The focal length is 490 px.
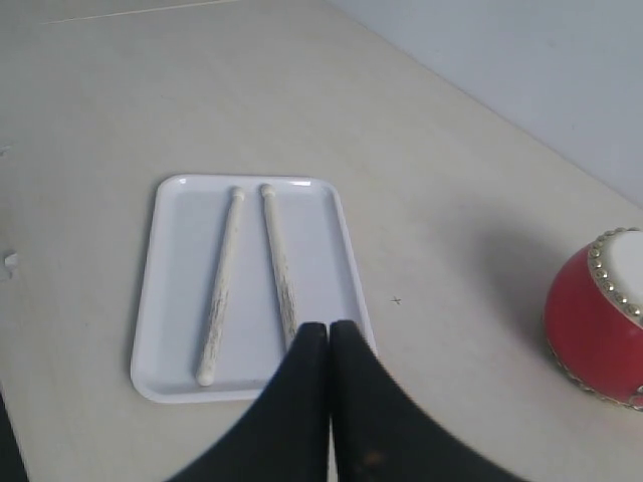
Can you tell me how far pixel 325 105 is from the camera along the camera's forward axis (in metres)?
0.701

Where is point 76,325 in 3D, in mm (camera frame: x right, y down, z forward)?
(-196, 84, 404)

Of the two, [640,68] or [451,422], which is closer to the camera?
[451,422]

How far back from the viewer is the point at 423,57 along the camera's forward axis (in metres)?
0.833

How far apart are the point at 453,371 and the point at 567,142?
1.360ft

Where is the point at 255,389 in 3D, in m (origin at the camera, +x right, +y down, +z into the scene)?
(-0.050, 0.130, 0.386)

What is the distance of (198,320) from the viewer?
1.386 feet

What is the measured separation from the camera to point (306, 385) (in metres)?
0.087

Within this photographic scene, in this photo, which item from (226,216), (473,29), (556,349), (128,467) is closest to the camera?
(128,467)

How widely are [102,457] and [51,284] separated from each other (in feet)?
0.532

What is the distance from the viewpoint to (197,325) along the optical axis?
418 millimetres

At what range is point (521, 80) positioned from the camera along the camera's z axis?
70.2cm

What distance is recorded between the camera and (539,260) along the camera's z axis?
53.8 cm

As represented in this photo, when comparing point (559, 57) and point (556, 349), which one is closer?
point (556, 349)

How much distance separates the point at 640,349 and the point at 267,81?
560mm

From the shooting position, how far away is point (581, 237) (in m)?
0.576

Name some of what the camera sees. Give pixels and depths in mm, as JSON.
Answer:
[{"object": "tray", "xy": [182, 232], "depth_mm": 491}, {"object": "drum", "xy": [596, 321], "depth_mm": 386}]

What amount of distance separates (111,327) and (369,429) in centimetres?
38.2
